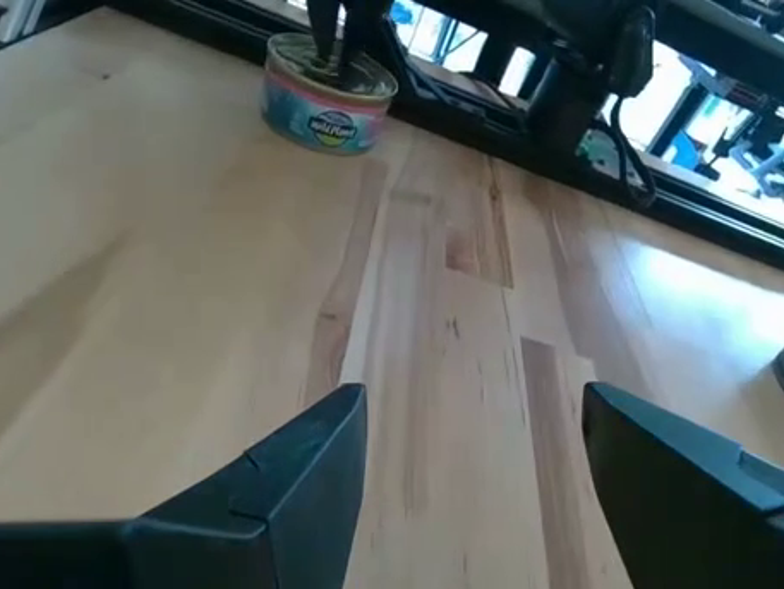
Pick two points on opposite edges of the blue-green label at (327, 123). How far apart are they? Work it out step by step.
Actual size ≈ 7.4 cm
Opposite edges: (263, 100), (373, 140)
Apparent size = √((373 − 263)² + (140 − 100)²) = 117 px
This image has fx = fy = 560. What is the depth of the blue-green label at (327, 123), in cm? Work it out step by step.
Distance from the camera = focal length × actual size ÷ apparent size = 560 × 7.4 ÷ 117 = 35.4 cm
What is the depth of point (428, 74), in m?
0.502
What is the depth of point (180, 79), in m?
0.370
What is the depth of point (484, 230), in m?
0.370
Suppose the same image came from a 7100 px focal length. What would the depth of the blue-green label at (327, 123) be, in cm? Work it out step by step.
Distance from the camera = focal length × actual size ÷ apparent size = 7100 × 7.4 ÷ 117 = 449.1 cm
